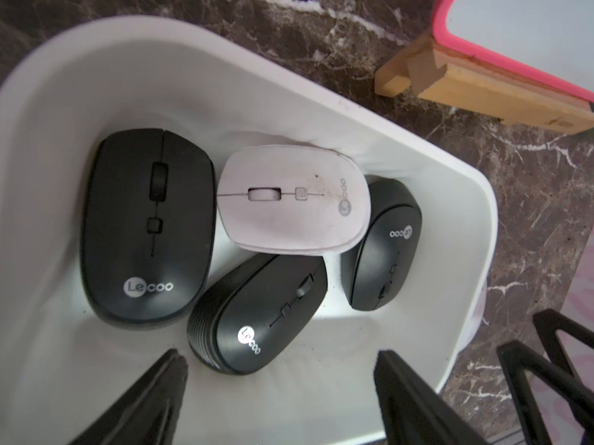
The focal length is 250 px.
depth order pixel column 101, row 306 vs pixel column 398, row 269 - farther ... pixel column 398, row 269
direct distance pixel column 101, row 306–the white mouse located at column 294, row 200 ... 4.0 in
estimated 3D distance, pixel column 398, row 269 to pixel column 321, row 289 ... 2.4 in
